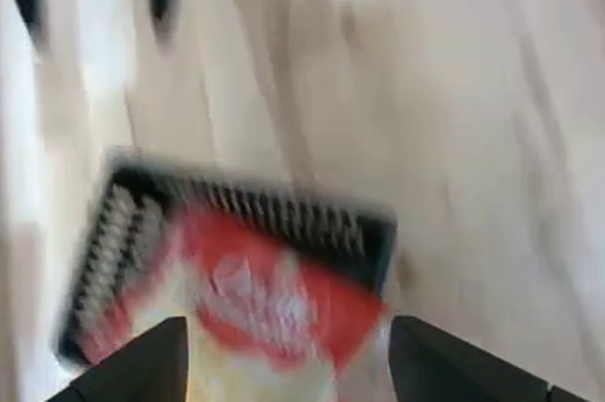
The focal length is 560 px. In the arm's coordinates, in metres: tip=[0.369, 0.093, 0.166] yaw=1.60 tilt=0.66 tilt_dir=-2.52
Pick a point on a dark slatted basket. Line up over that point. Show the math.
Dark slatted basket: pixel (341, 233)
Where the gripper would land: (409, 338)
Error right in the picture ≈ -0.021 m
Error up in the picture ≈ 0.047 m
Picture right, in the arm's axes = (cos(yaw), sin(yaw)) = (cos(1.60), sin(1.60)) = (-0.029, 1.000)
Picture up, in the arm's axes = (-sin(yaw), cos(yaw)) = (-1.000, -0.029)
Move = error right × picture right + error up × picture up = -0.021 × (-0.029, 1.000) + 0.047 × (-1.000, -0.029) = (-0.046, -0.022) m
Target = tip + move = (0.369, 0.093) + (-0.046, -0.022) = (0.323, 0.071) m
Distance to move = √((-0.046)² + (-0.022)²) = 0.051 m
Lined up to begin with (within 0.02 m)? 0.051 ≥ 0.02, so no
